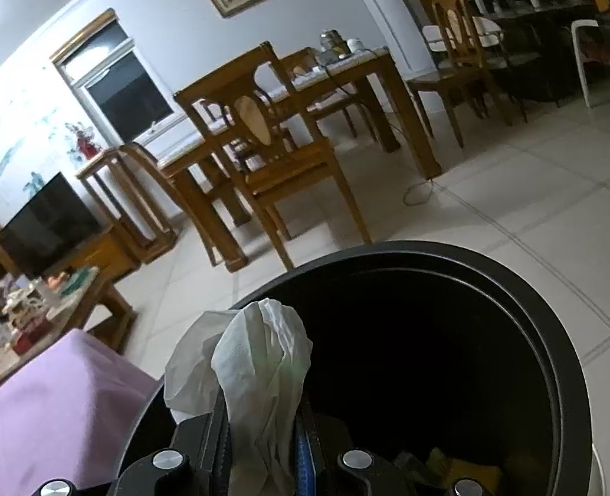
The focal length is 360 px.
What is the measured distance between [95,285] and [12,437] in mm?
2014

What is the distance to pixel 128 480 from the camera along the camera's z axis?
0.058 meters

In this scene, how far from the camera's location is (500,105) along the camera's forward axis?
2.219m

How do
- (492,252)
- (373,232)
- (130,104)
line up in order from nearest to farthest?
1. (492,252)
2. (373,232)
3. (130,104)

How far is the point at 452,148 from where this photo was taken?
2247mm

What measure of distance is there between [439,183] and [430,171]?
115 millimetres

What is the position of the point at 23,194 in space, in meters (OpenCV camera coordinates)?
(-3.013, -0.725, 3.118)

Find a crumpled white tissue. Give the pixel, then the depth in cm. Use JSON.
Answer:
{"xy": [260, 381], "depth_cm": 9.4}

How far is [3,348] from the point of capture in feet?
5.986

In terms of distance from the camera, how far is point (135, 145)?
81.94 inches

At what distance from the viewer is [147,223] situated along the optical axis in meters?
3.193

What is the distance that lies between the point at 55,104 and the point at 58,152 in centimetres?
52.4

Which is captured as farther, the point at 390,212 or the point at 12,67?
the point at 12,67

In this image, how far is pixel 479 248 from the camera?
1.359m

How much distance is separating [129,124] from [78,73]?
0.833 m

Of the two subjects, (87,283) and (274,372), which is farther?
(87,283)

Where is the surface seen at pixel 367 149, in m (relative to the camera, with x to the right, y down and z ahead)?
(0.529, -0.825, 2.938)

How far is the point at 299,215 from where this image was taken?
7.878ft

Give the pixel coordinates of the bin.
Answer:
[556, 358]
